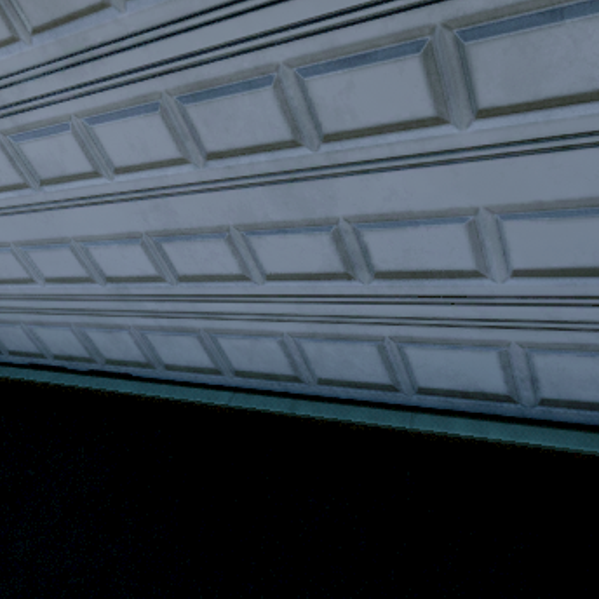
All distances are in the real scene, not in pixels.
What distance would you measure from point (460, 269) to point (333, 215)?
0.49 metres

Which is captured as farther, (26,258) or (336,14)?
(26,258)

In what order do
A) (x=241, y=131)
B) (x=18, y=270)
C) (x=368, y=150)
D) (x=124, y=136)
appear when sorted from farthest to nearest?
(x=18, y=270) > (x=124, y=136) > (x=241, y=131) > (x=368, y=150)

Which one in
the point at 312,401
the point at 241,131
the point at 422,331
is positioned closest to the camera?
the point at 241,131

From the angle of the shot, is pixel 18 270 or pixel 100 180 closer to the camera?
pixel 100 180

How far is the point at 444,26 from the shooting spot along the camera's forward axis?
4.65 feet

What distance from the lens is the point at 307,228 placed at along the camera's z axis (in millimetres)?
2139

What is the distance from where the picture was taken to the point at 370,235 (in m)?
2.05

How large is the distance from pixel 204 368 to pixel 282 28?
6.72ft

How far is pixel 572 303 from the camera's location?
1.96 m

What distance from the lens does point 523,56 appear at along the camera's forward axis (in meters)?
1.41

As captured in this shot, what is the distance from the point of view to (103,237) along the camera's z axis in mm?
2665

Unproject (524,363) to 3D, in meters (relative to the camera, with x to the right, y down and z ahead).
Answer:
(0.86, 0.22, 2.24)

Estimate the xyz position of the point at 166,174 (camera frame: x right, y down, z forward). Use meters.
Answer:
(-0.55, -0.51, 2.20)

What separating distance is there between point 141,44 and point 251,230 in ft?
2.73

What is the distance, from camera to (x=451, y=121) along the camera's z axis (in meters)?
1.61

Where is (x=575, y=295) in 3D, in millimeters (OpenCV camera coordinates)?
(918, -28, 1923)

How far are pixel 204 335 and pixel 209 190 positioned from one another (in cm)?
98

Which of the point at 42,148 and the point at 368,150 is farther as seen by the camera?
the point at 42,148

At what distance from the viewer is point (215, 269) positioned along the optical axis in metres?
2.52

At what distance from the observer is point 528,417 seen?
2466 millimetres

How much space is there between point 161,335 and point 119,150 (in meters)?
1.20

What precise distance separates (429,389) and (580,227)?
108cm
